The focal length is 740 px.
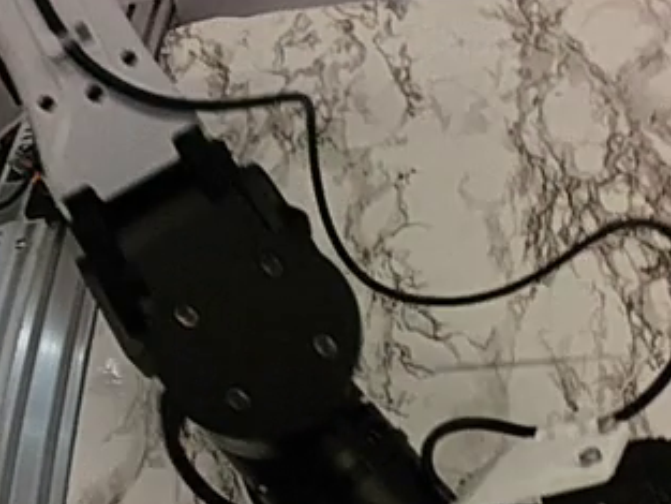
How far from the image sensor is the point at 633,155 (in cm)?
52.1

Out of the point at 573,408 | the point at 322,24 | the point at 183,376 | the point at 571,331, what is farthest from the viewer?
the point at 322,24

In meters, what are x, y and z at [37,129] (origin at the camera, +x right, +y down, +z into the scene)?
(-0.106, -0.045, 0.247)

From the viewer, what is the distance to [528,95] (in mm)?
576

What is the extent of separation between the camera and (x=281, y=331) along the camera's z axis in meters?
0.20

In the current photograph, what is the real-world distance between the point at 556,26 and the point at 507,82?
100mm

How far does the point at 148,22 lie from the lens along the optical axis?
73.7 centimetres

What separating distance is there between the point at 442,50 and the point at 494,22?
65 millimetres

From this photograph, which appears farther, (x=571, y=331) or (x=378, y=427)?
(x=571, y=331)

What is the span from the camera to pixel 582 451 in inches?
8.31

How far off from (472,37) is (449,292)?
0.924 feet

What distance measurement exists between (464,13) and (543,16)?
74 mm

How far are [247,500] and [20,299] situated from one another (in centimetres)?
24.5

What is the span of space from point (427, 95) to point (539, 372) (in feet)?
0.87

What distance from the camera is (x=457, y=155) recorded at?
1.778ft

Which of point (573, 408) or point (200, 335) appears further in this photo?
point (573, 408)

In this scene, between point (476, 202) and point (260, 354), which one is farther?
point (476, 202)

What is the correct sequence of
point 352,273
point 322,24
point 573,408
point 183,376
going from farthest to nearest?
point 322,24 → point 352,273 → point 573,408 → point 183,376

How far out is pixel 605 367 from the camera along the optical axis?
0.41 m

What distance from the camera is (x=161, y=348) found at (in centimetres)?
19.1

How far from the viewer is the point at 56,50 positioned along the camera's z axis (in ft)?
0.80

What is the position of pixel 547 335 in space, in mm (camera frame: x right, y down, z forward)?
(128, 49, 433)

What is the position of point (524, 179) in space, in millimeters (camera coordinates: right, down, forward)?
(134, -53, 517)
